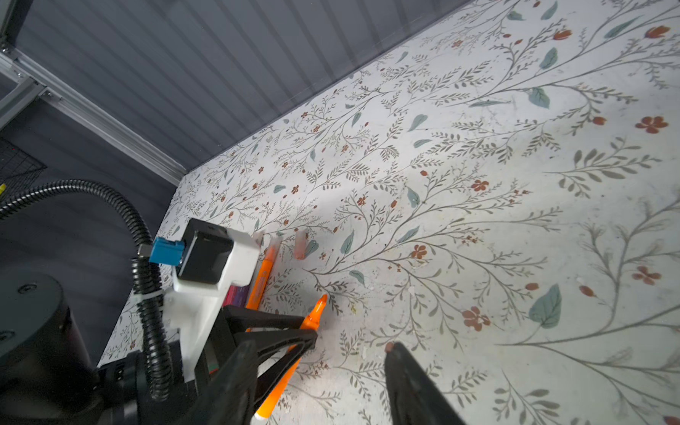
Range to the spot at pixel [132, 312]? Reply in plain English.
The depth is 543 mm.

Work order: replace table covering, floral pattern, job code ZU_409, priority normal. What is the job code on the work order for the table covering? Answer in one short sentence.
The job code is ZU_409.

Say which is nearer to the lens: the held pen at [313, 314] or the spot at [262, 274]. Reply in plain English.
Pretty sure it's the held pen.

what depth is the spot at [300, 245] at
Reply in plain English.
That's 363 mm.

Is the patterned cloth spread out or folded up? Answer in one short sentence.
The cloth is spread out flat.

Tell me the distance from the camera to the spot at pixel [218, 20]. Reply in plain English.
489 mm, roughly.

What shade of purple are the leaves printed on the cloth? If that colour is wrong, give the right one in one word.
Green

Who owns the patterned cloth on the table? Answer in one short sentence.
I can't tell from the photo who owns the cloth.

